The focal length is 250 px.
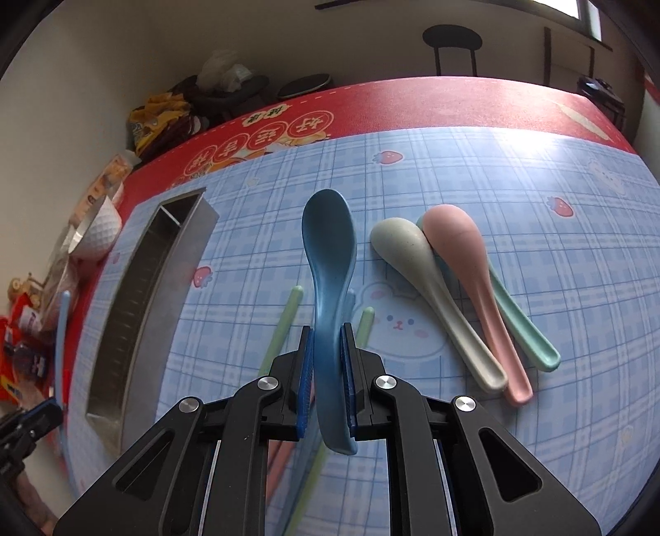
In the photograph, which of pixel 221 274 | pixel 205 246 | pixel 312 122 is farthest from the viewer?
pixel 312 122

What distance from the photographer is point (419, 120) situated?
0.848 ft

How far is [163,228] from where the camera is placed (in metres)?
0.28

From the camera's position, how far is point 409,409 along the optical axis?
0.06m

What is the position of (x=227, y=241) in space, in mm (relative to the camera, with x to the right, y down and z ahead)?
(-100, -33, 245)

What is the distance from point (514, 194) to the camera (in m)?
0.17

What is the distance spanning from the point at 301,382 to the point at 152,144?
87.9 centimetres

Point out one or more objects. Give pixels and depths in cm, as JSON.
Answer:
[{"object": "pink spoon", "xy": [474, 280], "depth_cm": 13.6}, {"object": "mint spoon", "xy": [524, 330], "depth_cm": 11.7}, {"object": "blue spoon", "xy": [329, 248], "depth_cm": 13.4}, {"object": "beige spoon", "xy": [429, 289], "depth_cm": 15.0}]

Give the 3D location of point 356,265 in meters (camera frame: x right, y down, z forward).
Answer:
(0.022, -0.006, 0.186)

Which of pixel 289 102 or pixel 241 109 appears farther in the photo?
pixel 241 109

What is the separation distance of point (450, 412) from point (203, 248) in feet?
0.86

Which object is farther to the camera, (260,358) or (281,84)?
(281,84)

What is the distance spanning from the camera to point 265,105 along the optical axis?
996 millimetres

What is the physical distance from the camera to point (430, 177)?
0.21 meters

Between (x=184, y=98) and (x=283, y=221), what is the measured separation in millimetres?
939

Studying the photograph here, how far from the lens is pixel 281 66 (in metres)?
0.83

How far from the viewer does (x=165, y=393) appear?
18.0 centimetres

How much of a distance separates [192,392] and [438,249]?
21.6cm
